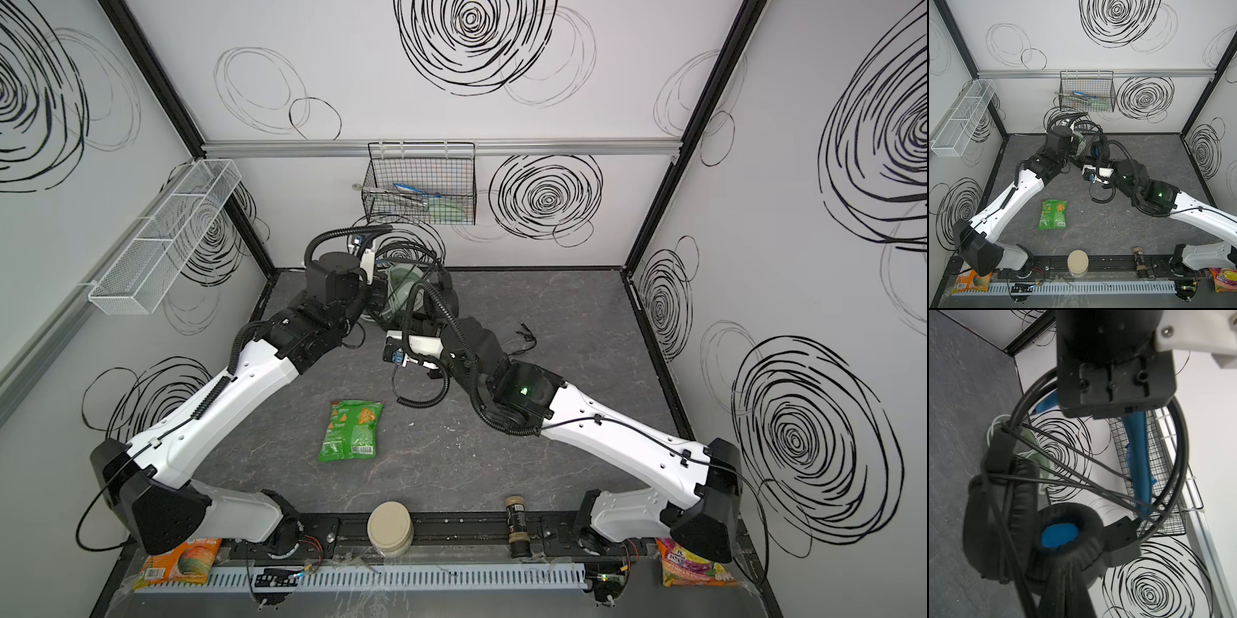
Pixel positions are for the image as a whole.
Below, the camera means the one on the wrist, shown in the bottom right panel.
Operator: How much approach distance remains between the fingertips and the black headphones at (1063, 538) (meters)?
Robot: 0.084 m from the fingertips.
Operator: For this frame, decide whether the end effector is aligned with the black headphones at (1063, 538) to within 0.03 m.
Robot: no
